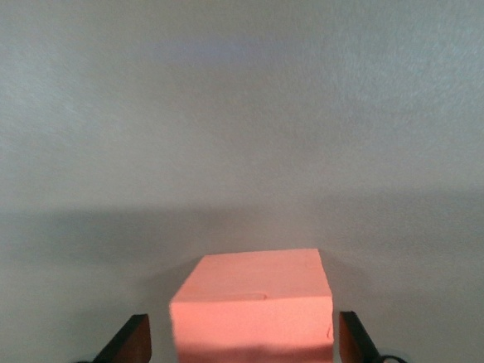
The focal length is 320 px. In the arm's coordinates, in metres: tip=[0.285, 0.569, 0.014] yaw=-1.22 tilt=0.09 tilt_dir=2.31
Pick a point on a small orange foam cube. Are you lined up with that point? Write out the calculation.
Small orange foam cube: pixel (253, 320)
Going straight down, the gripper lands at: (246, 316)
Gap right in the image ≈ 0.009 m
Gap up in the image ≈ 0.021 m
Image right, in the arm's axes = (cos(yaw), sin(yaw)) = (cos(-1.22), sin(-1.22)) = (0.344, -0.939)
Image up, in the arm's axes = (-sin(yaw), cos(yaw)) = (0.939, 0.344)
Move = gap right × image right + gap up × image up = 0.009 × (0.344, -0.939) + 0.021 × (0.939, 0.344) = (0.023, -0.001) m
Goal = tip + move = (0.285, 0.569) + (0.023, -0.001) = (0.308, 0.568) m
Length of the move = √(0.023² + (-0.001)²) = 0.023 m
Lined up (within 0.02 m)? 0.023 ≥ 0.02, so no
